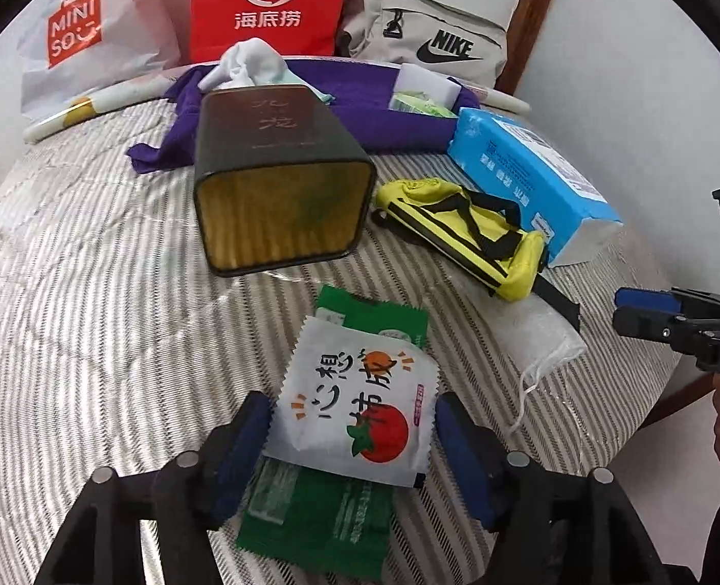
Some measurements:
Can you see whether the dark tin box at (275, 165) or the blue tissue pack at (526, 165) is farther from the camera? blue tissue pack
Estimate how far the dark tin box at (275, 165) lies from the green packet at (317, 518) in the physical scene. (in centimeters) 13.7
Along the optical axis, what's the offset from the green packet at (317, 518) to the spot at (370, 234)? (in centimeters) 9.8
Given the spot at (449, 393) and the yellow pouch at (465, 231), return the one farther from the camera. yellow pouch at (465, 231)
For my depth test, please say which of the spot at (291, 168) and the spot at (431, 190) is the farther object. spot at (431, 190)
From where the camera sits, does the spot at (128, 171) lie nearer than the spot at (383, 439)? No.
